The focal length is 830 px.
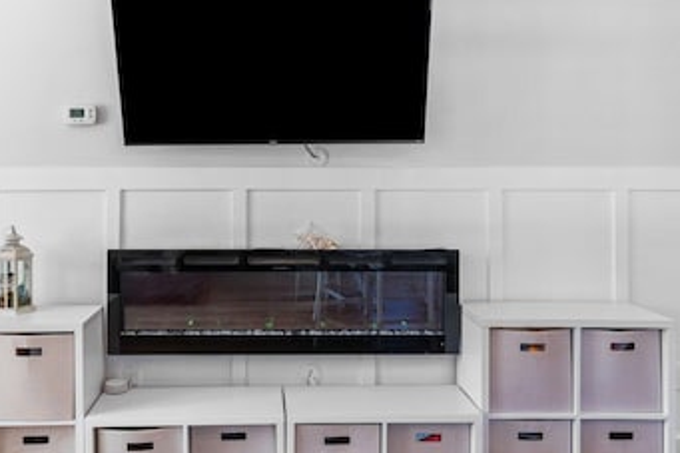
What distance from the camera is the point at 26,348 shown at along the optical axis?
3.02 metres

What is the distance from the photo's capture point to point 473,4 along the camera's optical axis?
11.6 ft

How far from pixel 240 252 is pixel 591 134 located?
5.19 ft

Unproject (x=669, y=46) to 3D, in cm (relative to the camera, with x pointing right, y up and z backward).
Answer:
(141, 77, -363)

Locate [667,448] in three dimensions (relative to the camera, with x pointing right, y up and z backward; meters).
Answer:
(1.22, -0.82, -3.25)

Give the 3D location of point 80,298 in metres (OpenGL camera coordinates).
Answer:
(-1.11, -0.31, -3.49)

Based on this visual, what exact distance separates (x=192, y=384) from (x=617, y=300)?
6.05ft

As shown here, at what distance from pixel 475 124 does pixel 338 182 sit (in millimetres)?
641

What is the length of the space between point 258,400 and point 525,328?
106 centimetres

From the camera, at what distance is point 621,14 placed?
11.8 feet

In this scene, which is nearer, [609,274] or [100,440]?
[100,440]

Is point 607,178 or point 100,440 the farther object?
point 607,178

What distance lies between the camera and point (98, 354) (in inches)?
132

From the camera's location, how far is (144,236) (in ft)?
11.4

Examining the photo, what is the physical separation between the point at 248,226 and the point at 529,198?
3.96ft

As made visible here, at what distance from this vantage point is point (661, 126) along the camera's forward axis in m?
3.65

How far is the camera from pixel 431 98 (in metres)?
3.56

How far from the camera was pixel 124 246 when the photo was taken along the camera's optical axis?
3.49 meters

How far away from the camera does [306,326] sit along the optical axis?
349cm

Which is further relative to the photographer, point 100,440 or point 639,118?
point 639,118

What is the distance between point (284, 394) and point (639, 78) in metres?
2.01
